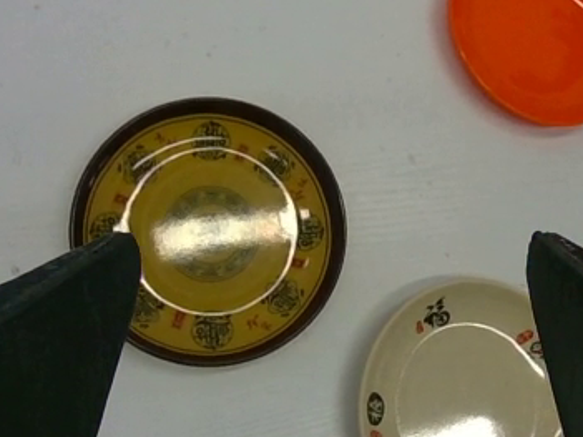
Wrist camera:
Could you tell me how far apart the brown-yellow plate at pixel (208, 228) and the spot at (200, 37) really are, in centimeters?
11.9 cm.
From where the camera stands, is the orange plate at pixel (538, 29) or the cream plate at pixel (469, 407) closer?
The cream plate.
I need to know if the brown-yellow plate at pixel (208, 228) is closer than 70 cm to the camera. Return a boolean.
True
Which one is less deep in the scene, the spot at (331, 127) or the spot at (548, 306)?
The spot at (548, 306).
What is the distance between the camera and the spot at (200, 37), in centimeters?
39.7 cm.
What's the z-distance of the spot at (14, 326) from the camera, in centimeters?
10.2 cm.
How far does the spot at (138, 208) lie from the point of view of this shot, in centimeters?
36.4 cm.
